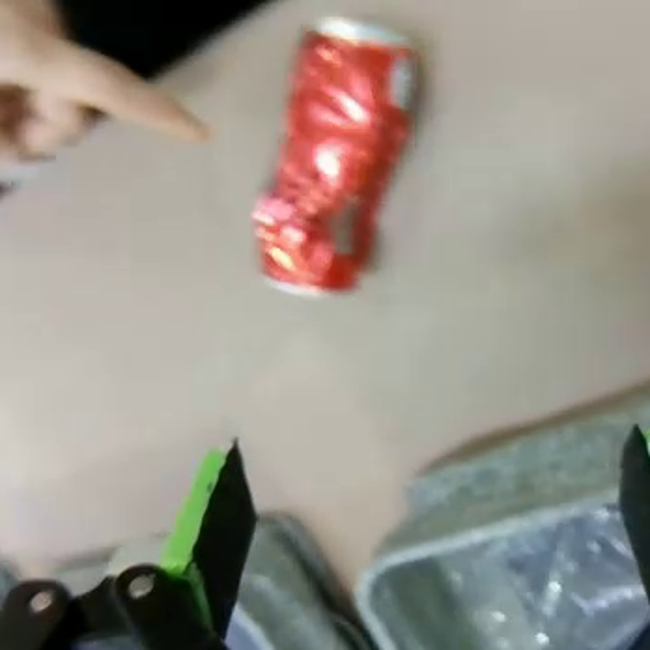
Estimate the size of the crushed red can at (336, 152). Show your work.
True size ≈ 12.6 cm
Edge pixels: (298, 291), (372, 25)
Size in pixels = √((372 − 298)² + (291 − 25)²) = 276 px
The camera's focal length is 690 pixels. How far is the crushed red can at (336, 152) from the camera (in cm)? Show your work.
Depth = focal length × true size / size in pixels = 690 × 12.6 / 276 = 31.5 cm
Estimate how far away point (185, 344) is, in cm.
40.7
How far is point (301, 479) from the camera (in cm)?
40.0
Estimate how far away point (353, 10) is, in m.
0.330
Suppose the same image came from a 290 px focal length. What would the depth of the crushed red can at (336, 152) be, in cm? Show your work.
Depth = focal length × true size / size in pixels = 290 × 12.6 / 276 = 13.2 cm
